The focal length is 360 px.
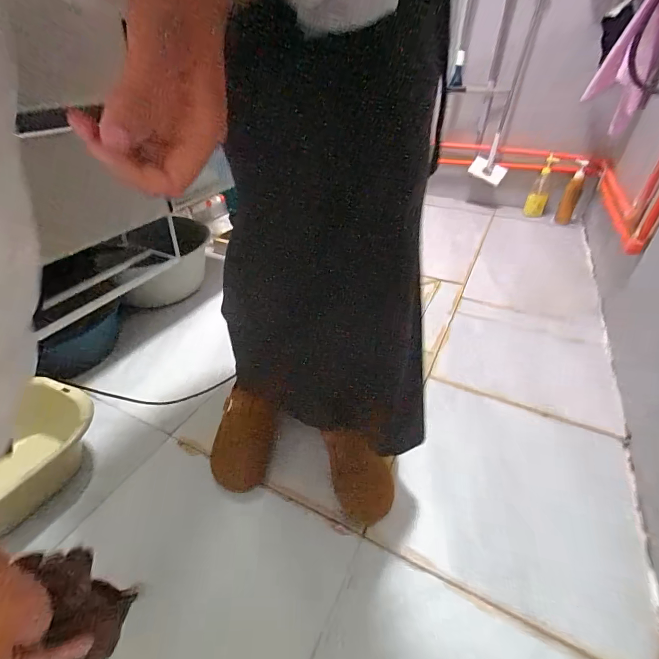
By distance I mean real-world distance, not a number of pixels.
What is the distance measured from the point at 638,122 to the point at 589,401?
0.94 m

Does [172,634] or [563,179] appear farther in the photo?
[563,179]

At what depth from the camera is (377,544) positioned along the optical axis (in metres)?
0.55

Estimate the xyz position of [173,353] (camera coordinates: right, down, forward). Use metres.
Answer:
(-0.392, 0.061, 0.914)

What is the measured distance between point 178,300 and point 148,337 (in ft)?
0.46

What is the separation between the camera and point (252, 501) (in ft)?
1.98

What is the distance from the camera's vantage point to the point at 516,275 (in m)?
1.51

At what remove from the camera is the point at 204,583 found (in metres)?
0.53

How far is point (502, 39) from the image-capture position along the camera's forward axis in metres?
1.38

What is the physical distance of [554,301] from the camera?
1319mm

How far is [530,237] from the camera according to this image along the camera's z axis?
1.53m

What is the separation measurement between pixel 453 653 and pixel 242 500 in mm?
357

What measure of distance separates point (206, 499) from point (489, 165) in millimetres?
1642

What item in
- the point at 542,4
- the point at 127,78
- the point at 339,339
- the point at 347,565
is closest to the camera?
the point at 127,78

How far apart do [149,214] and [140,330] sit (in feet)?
1.02

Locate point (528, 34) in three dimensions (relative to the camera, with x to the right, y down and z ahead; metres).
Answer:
(0.726, -1.075, 1.320)

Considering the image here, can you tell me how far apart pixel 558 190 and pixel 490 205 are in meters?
0.26

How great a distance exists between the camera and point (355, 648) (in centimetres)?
46.9

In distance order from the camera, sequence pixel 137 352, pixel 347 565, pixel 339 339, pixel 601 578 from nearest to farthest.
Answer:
1. pixel 339 339
2. pixel 347 565
3. pixel 601 578
4. pixel 137 352

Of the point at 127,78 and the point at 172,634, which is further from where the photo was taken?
the point at 172,634

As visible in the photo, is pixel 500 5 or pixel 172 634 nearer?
pixel 172 634

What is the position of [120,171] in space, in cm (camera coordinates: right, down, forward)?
(-11.1, -8.4, 19.2)

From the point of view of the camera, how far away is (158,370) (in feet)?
2.88
